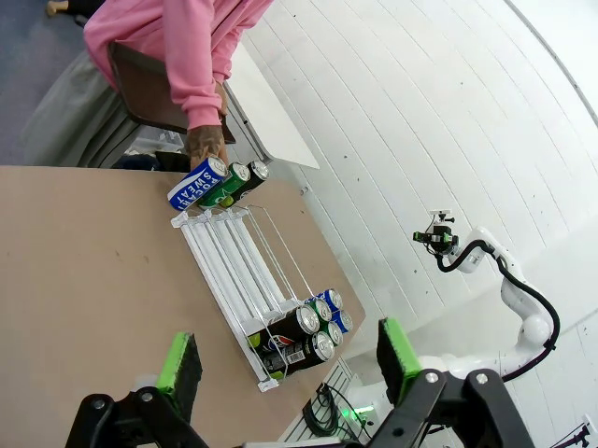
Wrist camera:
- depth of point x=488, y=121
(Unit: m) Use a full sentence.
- From the viewpoint of this photo, point x=488, y=121 is 1.79 m away.
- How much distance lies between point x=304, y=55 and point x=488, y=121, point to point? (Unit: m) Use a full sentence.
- Taking depth into account, point x=304, y=55 and point x=488, y=121 are 1.37 m apart.
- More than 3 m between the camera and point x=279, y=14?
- nope
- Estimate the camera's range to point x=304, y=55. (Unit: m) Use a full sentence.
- The camera sees point x=304, y=55 at a depth of 2.27 m.
